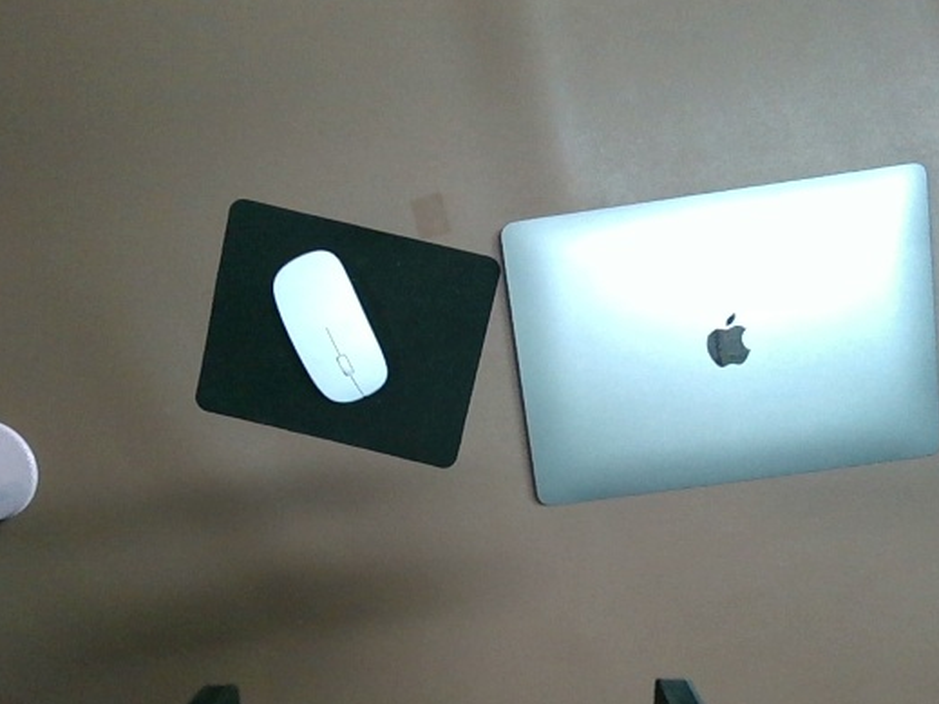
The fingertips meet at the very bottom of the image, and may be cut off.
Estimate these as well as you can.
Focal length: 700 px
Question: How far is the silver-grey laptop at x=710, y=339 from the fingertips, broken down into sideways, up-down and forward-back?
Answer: right 6 in, up 4 in, forward 14 in

